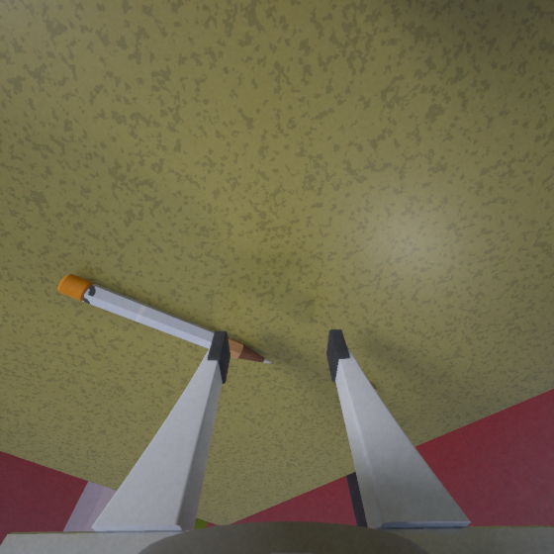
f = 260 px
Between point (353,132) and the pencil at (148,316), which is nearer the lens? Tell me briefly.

It looks like point (353,132) is nearer.

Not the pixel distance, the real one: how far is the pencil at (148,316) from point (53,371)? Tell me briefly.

Straight line: 3.3 inches.

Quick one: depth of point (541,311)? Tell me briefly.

Depth: 5.4 inches.

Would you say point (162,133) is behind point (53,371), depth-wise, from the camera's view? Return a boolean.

False

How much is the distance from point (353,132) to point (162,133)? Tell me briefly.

I get 2.7 inches.

